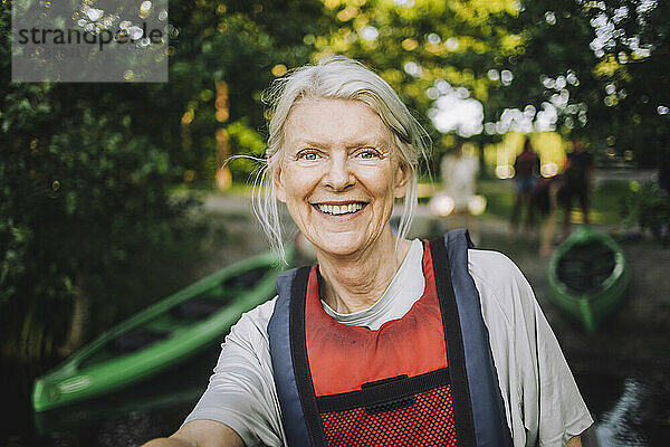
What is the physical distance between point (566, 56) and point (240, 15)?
336 centimetres

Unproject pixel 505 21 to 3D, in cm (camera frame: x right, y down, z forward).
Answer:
(97, -115, 352)

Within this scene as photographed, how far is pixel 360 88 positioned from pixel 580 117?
7.58 ft

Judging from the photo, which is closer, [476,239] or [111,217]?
[111,217]

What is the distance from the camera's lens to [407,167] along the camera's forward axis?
5.63 feet

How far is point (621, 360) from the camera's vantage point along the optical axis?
5.26 m

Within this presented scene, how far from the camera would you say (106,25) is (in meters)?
4.18

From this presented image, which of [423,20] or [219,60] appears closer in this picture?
[219,60]

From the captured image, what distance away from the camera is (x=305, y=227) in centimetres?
162

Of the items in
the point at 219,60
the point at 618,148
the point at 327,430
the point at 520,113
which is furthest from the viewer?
the point at 219,60

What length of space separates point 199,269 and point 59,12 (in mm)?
4203

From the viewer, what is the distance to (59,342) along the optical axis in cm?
574

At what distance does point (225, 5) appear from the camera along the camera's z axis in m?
5.60

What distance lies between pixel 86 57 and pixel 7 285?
69.9 inches

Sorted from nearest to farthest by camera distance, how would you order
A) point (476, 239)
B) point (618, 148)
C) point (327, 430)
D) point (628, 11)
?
point (327, 430) < point (628, 11) < point (618, 148) < point (476, 239)

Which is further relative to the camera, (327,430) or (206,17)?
(206,17)

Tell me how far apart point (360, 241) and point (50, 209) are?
3.96 meters

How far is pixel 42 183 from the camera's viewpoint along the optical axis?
461cm

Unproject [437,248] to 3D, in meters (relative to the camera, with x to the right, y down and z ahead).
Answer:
(0.26, 0.06, 1.59)

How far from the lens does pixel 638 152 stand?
3215 mm

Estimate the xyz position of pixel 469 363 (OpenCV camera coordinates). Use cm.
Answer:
(31, 32, 142)

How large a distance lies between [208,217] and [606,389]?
4.31 m

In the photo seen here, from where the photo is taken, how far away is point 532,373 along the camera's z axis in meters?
1.44
